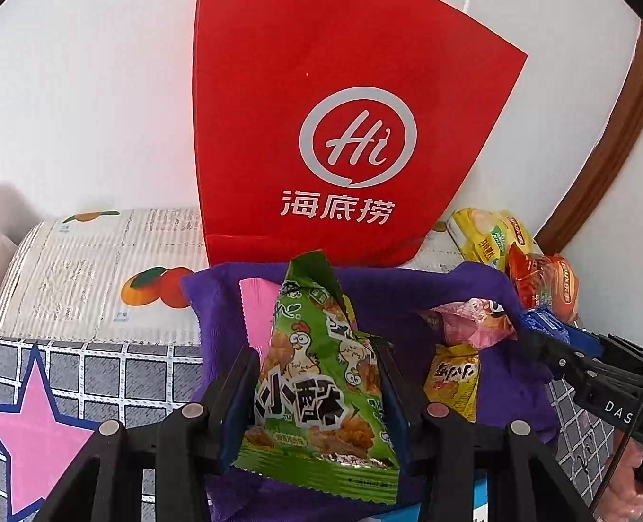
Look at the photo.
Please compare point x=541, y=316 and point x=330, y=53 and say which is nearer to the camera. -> point x=330, y=53
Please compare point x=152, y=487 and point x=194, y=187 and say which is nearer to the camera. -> point x=152, y=487
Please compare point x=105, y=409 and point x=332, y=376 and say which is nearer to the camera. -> point x=332, y=376
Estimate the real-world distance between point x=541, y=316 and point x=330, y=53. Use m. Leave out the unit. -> 0.232
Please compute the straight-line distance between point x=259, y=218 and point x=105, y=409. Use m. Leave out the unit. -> 0.208
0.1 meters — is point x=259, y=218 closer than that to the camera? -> No.
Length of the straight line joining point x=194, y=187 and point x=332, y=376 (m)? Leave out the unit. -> 0.306
